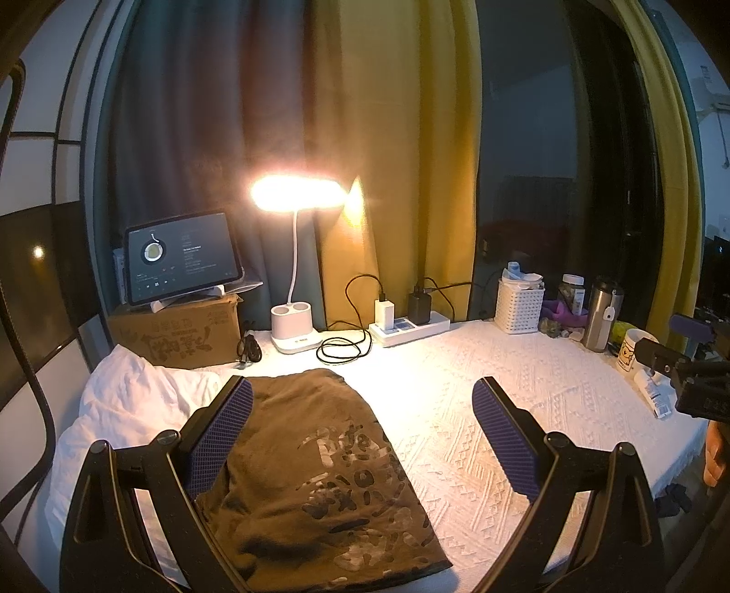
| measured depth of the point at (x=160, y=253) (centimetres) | 44.0 |
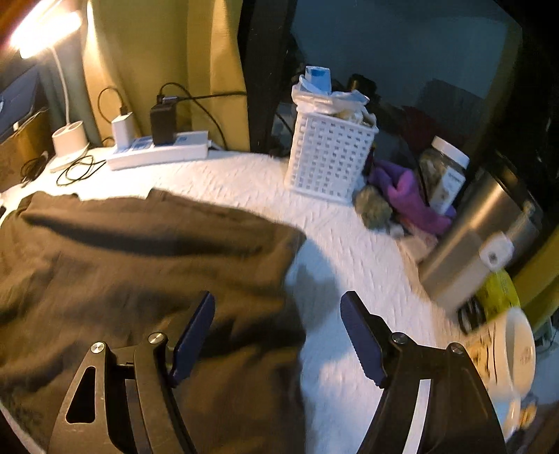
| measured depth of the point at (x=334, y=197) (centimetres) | 28.3 |
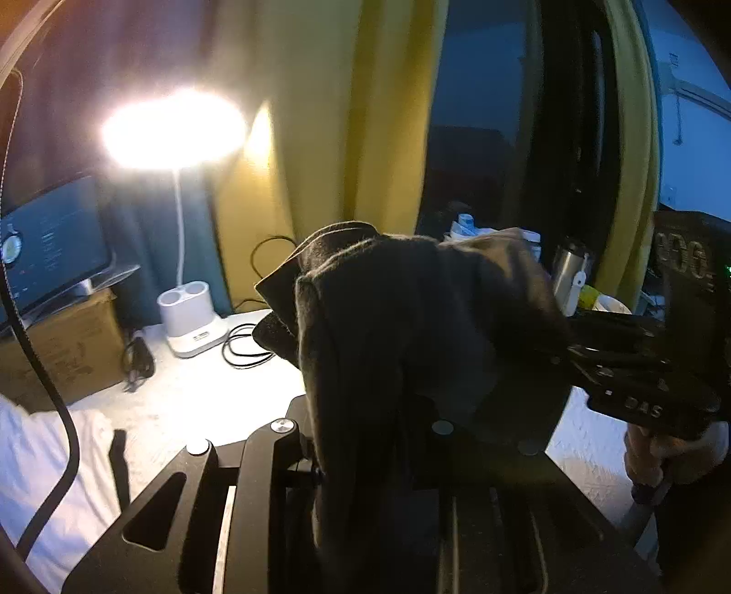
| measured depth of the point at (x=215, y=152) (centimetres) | 30.4 |
